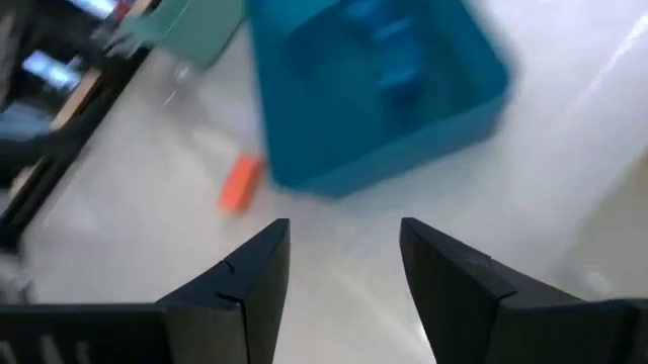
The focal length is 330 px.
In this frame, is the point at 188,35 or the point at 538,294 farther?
the point at 188,35

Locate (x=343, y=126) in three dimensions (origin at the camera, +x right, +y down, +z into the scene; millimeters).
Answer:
(21, -52, 320)

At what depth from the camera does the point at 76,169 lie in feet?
1.874

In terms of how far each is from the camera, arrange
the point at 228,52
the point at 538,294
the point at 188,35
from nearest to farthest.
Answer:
the point at 538,294 < the point at 188,35 < the point at 228,52

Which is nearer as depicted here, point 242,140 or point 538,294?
point 538,294

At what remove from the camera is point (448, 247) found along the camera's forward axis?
0.083 meters

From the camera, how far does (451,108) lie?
0.888 feet

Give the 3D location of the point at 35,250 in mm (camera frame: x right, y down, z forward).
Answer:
(-484, 118, 553)

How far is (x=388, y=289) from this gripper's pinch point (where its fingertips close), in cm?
16.3

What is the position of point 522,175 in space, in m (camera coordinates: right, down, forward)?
(0.142, -0.004, 0.232)

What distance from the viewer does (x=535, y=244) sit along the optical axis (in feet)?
0.710

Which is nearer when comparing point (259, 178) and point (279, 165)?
point (279, 165)

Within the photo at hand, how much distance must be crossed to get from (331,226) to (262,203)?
8.6 centimetres

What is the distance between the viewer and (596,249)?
0.199m

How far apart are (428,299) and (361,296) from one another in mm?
185

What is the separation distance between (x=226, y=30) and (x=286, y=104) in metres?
0.187

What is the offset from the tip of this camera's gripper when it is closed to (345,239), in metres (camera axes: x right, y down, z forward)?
(0.010, 0.032, 0.174)

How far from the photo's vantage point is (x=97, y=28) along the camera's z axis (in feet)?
1.793

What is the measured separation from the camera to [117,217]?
1.515 feet

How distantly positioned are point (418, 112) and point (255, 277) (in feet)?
0.823

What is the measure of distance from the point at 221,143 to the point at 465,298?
0.372 meters

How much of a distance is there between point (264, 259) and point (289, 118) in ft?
0.868

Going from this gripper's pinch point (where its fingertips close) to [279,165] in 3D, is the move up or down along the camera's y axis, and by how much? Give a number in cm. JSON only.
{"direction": "up", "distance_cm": 3.1}

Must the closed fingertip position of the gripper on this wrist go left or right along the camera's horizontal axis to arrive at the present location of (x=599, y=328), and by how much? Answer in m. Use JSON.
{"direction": "right", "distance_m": 0.024}

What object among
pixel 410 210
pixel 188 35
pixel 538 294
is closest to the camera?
pixel 538 294

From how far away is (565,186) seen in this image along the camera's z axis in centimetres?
21.7

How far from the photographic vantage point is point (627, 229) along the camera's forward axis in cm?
19.6
